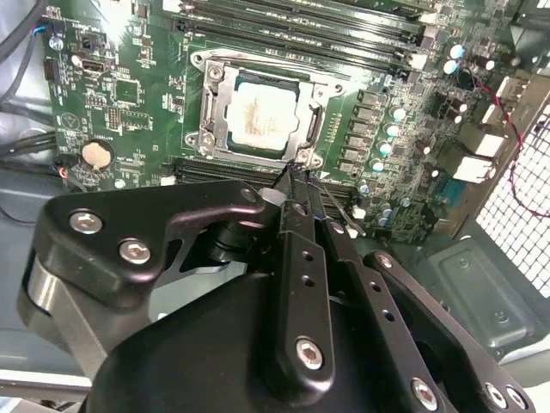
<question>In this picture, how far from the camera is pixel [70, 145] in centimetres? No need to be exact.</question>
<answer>25</answer>
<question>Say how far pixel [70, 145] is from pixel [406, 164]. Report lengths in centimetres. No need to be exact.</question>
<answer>25</answer>
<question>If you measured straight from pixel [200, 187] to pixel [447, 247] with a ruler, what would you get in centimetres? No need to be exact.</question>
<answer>22</answer>
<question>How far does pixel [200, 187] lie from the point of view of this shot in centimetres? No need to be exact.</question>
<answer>10</answer>
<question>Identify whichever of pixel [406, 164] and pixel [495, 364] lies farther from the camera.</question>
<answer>pixel [406, 164]</answer>
